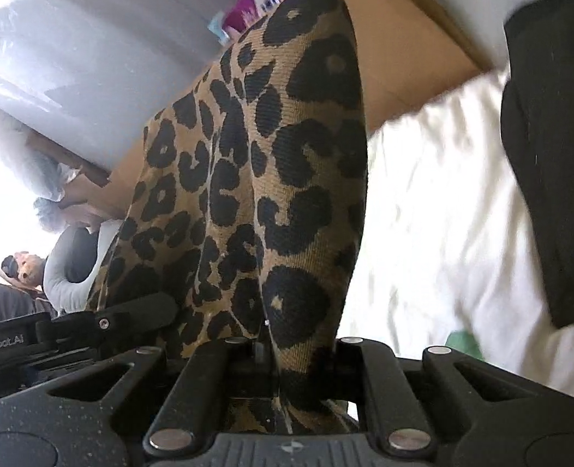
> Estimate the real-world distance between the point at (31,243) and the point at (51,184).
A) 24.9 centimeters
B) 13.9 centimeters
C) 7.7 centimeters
A
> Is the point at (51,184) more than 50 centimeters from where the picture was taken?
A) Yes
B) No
A
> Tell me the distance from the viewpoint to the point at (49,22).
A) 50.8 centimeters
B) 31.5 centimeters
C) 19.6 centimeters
A
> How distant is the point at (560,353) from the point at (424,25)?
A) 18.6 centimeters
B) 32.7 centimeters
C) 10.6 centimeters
B
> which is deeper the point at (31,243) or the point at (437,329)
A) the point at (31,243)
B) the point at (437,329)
A
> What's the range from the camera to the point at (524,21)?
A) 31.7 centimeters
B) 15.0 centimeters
A
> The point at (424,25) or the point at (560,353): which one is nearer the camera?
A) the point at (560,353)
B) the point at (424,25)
A
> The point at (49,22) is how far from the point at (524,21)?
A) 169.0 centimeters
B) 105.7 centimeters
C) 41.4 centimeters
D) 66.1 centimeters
D
